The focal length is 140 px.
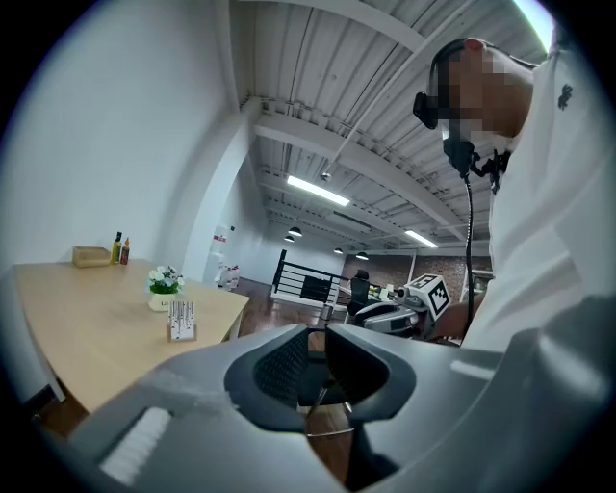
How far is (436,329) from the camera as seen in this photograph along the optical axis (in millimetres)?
240

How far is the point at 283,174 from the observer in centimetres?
319.2

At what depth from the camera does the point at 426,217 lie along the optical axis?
309.3 centimetres

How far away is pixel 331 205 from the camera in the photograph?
3.783m

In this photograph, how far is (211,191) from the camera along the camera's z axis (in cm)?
130.4

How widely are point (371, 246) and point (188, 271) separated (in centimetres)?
502.0

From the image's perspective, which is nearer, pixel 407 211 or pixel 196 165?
pixel 196 165

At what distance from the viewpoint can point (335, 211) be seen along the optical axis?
4167mm

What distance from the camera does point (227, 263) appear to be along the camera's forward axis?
10.154 ft

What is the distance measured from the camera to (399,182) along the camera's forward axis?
207.4 cm

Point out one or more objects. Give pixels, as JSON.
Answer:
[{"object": "card stand", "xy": [179, 321]}]

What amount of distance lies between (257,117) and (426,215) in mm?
4009

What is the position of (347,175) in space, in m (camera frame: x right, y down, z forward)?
(0.730, -1.440, 2.659)

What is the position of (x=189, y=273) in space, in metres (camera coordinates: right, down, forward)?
(-1.322, 0.277, 1.300)

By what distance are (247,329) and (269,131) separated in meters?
2.774

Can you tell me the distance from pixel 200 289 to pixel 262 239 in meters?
3.530

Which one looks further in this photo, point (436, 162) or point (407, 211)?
point (407, 211)

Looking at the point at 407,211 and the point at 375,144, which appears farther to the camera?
the point at 407,211
